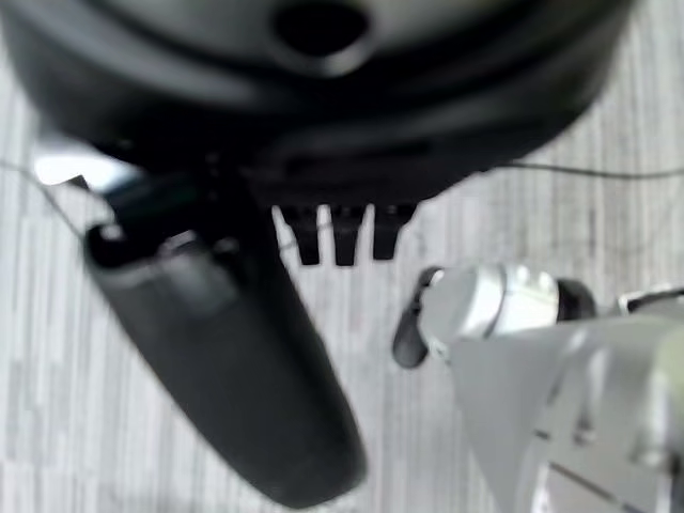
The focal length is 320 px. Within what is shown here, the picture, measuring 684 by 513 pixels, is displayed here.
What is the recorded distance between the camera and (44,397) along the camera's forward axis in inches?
25.60

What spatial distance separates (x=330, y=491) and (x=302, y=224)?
8.5cm

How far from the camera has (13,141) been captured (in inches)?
25.67

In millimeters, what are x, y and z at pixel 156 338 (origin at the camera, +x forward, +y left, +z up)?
(61, 35, -13)

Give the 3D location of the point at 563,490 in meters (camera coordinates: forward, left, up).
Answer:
(0.110, -0.076, -0.076)

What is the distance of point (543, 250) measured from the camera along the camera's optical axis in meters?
0.634

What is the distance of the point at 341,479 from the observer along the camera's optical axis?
0.286 ft

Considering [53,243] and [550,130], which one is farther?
[53,243]

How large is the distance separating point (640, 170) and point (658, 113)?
12.5cm

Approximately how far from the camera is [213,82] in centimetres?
4.7

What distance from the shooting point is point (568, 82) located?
0.051 meters

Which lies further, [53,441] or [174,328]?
[53,441]

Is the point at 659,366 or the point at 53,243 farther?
the point at 53,243

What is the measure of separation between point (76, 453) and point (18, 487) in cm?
16.7

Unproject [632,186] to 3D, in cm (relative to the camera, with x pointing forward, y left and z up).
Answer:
(63.8, -57.7, 16.1)

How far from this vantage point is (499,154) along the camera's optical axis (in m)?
0.060

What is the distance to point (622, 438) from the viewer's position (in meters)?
0.090

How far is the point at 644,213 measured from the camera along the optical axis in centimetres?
63.4

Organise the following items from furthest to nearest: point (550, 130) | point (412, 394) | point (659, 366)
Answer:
point (412, 394)
point (659, 366)
point (550, 130)

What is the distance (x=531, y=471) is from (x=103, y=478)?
32.36 inches

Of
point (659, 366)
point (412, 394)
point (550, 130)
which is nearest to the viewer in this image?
point (550, 130)

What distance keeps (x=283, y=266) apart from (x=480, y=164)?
0.045 metres

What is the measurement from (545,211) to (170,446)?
870 millimetres
